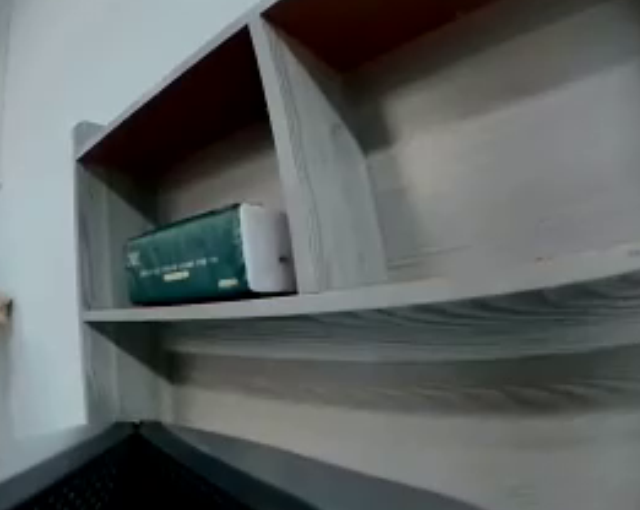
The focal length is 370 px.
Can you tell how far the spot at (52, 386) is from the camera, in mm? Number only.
676
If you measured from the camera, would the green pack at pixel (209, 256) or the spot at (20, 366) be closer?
green pack at pixel (209, 256)
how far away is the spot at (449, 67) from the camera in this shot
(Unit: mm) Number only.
317
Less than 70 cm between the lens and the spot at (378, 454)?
yes
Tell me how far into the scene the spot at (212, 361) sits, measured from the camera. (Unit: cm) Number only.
43.3
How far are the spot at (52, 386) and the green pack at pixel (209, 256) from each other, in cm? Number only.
70.4
